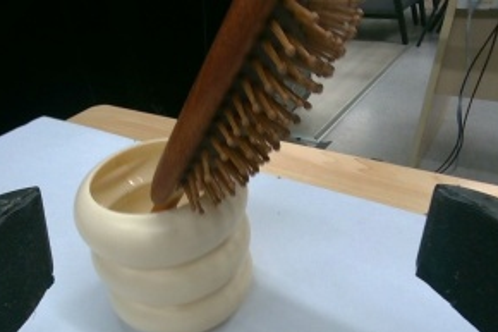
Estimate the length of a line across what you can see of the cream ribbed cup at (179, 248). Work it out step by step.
Real size ≈ 12.9 cm
Edges: (134, 145), (214, 327)
Apparent size = √((214 - 134)² + (327 - 145)²) = 199 px
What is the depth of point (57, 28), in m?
1.186
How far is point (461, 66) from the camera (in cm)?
120.3
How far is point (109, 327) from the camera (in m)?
0.255
